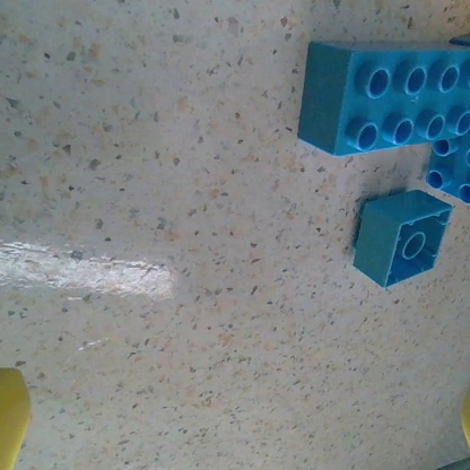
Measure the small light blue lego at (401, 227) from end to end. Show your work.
Real size ≈ 4.3 cm
Opposite edges: (382, 286), (413, 190)
Apparent size = √((413 - 382)² + (286 - 190)²) = 101 px
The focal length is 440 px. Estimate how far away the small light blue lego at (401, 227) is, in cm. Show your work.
Distance = focal length · real size / apparent size = 440 · 4.3 / 101 = 18.7 cm
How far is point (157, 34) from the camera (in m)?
0.111
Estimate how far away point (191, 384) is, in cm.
18.4
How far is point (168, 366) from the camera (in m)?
0.172
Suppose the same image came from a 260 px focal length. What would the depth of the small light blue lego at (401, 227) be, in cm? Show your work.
Distance = focal length · real size / apparent size = 260 · 4.3 / 101 = 11.1 cm
